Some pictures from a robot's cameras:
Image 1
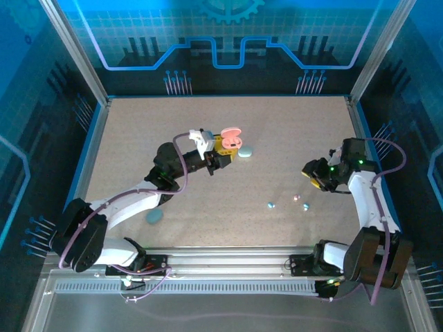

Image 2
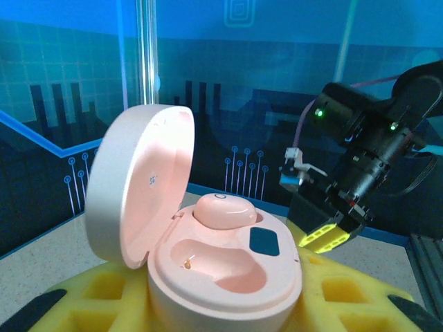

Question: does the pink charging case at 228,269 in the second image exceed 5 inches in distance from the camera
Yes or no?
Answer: no

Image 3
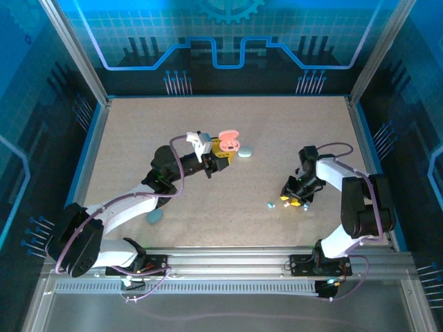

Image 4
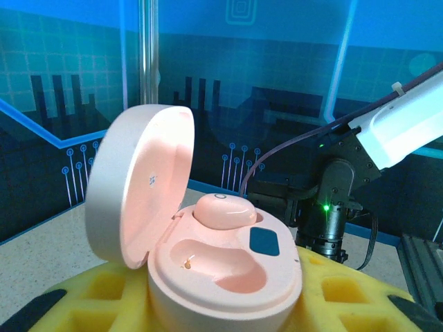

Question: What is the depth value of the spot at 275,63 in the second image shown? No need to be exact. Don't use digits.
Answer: twenty-five inches

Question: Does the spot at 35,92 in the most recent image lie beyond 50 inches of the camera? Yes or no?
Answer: no

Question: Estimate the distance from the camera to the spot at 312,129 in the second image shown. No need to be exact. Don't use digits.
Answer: twenty-five inches

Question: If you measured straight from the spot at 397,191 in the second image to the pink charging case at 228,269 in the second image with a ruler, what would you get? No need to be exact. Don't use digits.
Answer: twenty-seven inches

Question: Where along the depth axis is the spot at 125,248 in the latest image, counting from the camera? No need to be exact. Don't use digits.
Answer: three inches

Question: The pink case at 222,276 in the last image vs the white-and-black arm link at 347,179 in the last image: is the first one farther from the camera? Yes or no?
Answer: no

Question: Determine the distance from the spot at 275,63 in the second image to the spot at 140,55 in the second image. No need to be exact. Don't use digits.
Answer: fourteen inches

